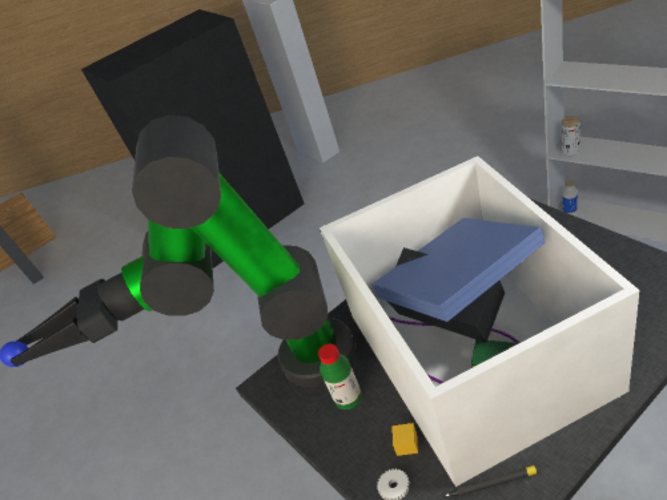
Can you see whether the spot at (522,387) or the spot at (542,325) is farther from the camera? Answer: the spot at (542,325)
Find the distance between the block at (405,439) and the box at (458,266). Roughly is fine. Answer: 269mm
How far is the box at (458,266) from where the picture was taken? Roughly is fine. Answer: 878mm
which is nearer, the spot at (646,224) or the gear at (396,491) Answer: the gear at (396,491)
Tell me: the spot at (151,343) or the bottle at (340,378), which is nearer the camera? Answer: the bottle at (340,378)
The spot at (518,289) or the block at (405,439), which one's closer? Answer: the block at (405,439)
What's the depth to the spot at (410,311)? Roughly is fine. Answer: 975mm
